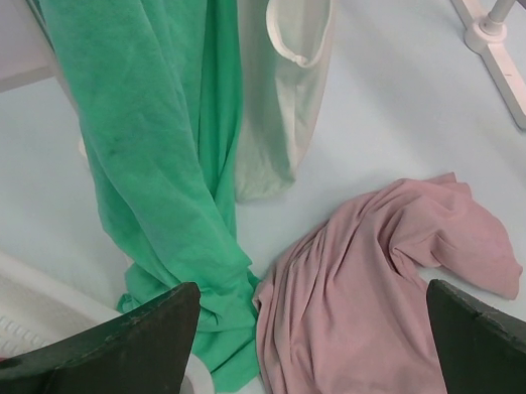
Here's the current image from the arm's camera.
Operator: Please say whether the white garment at x=285, y=33 lies to the right of the robot's hand.
A: No B: Yes
Robot: A: No
Operator: The white garment at x=285, y=33 — how far ahead of the fingertips along the approach axis?
A: 0.431m B: 0.219m
Robot: B: 0.219m
